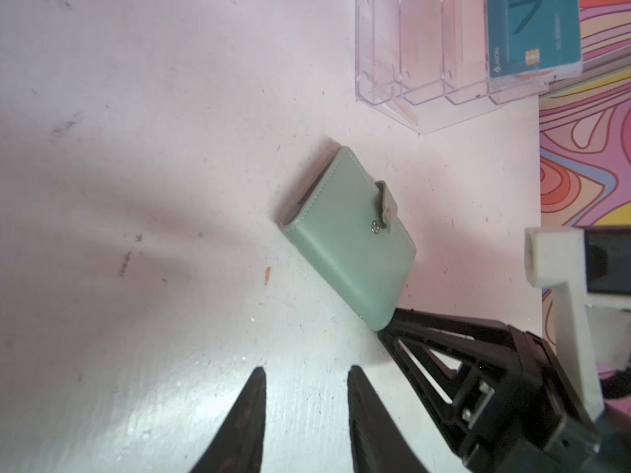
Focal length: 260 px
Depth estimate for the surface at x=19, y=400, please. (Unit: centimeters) 8.9 centimeters.
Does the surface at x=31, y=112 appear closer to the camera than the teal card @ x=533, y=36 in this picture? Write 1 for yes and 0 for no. 1
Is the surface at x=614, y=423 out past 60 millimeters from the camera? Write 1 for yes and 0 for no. 1
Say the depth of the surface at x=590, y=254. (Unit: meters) 0.136 meters.
